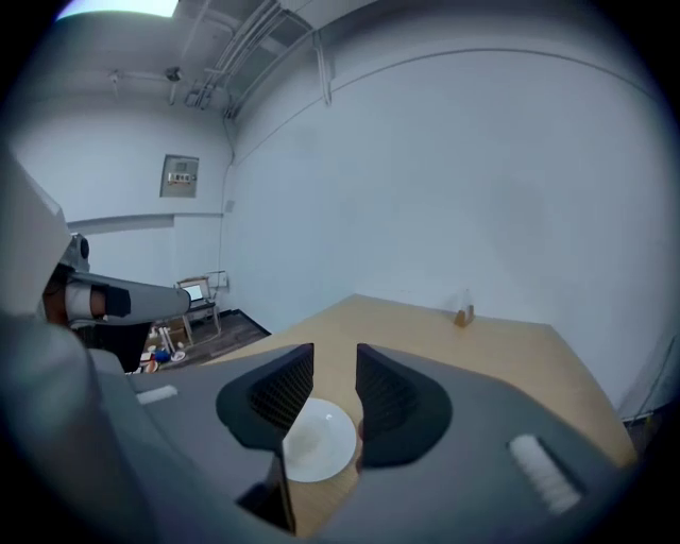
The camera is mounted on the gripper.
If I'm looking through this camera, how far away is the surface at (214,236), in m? 1.701
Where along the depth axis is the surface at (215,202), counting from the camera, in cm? 162.3
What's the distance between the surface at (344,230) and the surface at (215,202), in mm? 1834
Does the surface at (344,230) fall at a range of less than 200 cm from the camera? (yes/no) yes
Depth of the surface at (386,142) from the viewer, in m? 0.652
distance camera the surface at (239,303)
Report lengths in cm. 188.3
